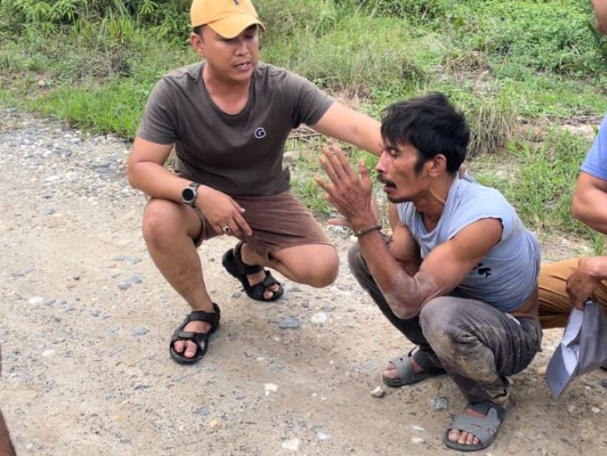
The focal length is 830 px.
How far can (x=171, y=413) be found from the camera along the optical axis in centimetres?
342

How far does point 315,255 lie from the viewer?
3.83 m

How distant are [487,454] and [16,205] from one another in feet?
12.1

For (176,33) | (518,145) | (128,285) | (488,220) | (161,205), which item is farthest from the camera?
(176,33)

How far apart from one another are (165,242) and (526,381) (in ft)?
5.50

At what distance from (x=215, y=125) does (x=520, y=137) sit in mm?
2713

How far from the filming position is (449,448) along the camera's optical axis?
3129 millimetres

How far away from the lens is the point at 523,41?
25.7ft

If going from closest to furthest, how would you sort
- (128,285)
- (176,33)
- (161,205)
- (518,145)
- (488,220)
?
1. (488,220)
2. (161,205)
3. (128,285)
4. (518,145)
5. (176,33)

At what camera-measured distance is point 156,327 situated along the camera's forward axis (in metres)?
4.07

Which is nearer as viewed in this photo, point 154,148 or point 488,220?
point 488,220

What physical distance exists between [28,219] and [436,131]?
3.23m

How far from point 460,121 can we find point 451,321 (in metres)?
0.74

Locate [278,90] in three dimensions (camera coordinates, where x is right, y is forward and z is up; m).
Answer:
(-0.11, 3.86, 0.64)

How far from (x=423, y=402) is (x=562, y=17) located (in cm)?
612

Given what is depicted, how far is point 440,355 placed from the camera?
3.03m

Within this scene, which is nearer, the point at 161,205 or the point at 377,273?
the point at 377,273

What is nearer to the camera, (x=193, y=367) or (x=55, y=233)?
(x=193, y=367)

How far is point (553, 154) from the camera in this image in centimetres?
552

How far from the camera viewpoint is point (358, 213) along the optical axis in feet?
9.82

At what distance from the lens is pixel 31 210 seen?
5.47 meters

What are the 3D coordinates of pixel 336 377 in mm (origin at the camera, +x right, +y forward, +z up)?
(143, 3614, -647)

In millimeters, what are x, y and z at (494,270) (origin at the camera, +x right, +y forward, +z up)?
(717, 3104, -161)
